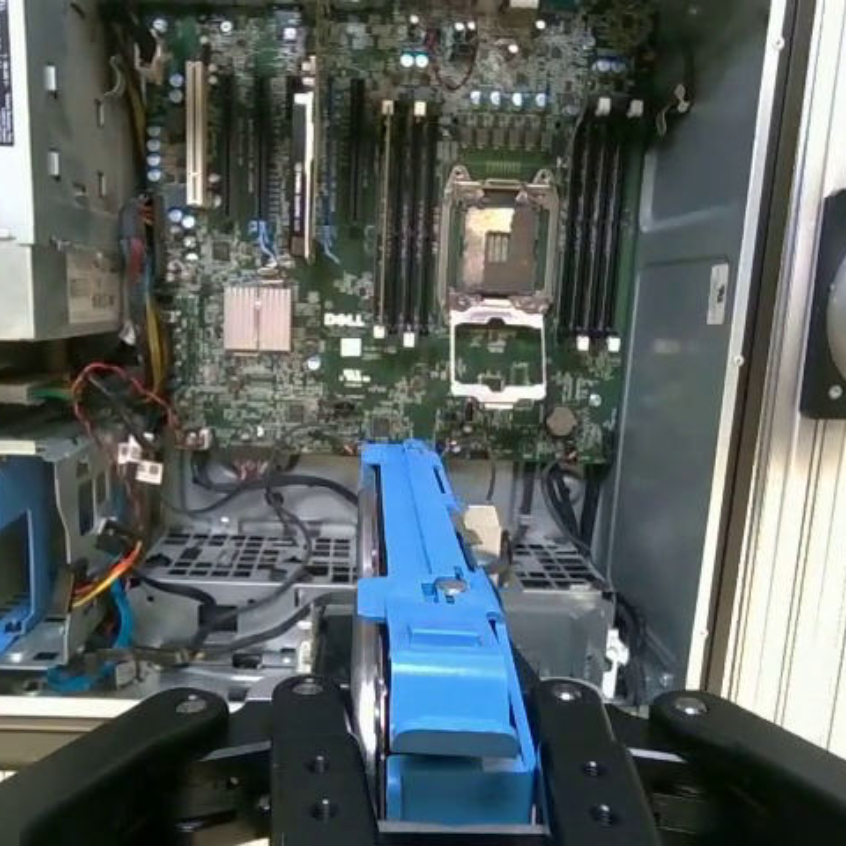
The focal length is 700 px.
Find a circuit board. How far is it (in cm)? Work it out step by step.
Location: (386, 185)
Edge pixels: (159, 213), (631, 234)
Size in pixels = √((631 − 159)² + (234 − 213)²) = 472 px
Physical size ≈ 31.5 cm
Depth = focal length × physical size / size in pixels = 700 × 31.5 / 472 = 46.7 cm
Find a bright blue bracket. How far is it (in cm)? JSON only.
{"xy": [460, 767], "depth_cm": 9.7}
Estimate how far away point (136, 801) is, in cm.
9.5
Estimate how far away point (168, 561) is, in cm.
45.0
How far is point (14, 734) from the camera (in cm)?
35.3
